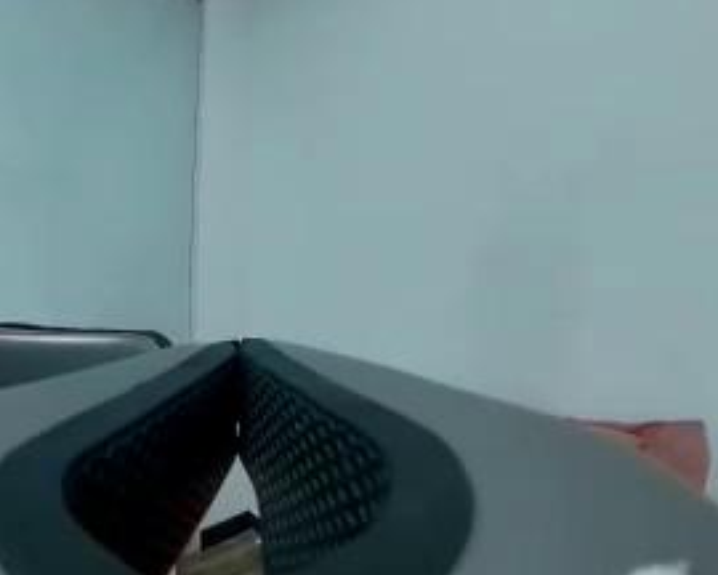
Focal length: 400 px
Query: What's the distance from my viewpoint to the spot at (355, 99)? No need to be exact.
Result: about 1.3 m
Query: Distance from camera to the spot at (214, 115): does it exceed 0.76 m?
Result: yes
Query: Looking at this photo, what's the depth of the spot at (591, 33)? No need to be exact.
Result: about 0.8 m
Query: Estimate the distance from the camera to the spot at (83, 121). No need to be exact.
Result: about 1.1 m
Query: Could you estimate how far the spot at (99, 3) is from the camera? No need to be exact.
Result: about 1.0 m
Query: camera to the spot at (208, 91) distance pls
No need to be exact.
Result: about 1.4 m
